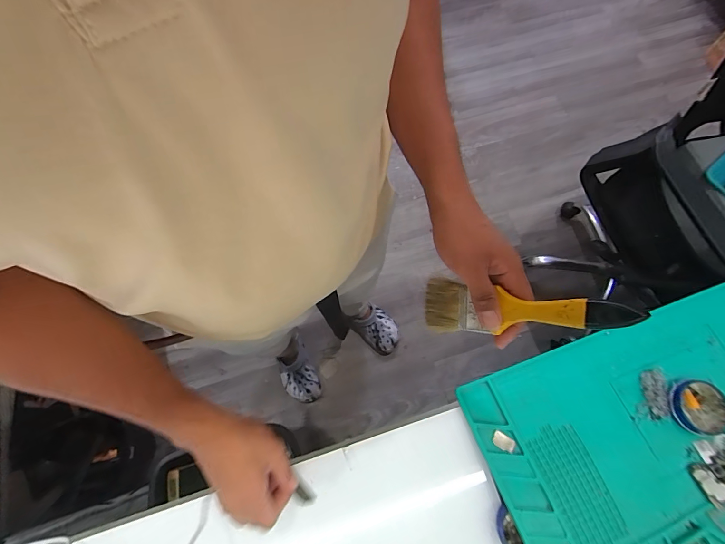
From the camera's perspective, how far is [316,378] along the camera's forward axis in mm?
1190

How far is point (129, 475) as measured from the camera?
976mm

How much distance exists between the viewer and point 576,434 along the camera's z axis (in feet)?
1.43

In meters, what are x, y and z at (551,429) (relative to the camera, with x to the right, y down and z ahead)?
(0.229, 0.191, 0.441)

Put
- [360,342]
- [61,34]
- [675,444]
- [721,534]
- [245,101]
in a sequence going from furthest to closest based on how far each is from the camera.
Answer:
[360,342] > [675,444] > [721,534] > [245,101] > [61,34]

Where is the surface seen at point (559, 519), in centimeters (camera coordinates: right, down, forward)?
(21.4, 26.9, 39.7)

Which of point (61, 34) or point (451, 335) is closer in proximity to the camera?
point (61, 34)

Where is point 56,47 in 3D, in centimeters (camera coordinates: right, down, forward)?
(-8.5, -6.3, 10.2)

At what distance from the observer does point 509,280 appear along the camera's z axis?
34.4 cm

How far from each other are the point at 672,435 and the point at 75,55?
62.6cm

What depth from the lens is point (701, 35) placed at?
126.2cm

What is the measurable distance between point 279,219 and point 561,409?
42.7 cm

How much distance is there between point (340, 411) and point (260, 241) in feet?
3.41

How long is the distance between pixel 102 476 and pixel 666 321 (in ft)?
4.14

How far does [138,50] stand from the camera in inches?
4.49

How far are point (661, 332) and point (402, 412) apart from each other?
804mm

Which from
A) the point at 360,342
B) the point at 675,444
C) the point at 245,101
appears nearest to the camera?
the point at 245,101

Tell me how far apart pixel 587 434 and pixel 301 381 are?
0.89 m

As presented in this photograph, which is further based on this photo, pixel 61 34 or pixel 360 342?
pixel 360 342

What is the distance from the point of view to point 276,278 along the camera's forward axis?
27.1 centimetres

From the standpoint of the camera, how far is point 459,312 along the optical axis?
0.38m

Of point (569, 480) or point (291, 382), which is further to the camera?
point (291, 382)

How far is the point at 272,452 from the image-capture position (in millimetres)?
389
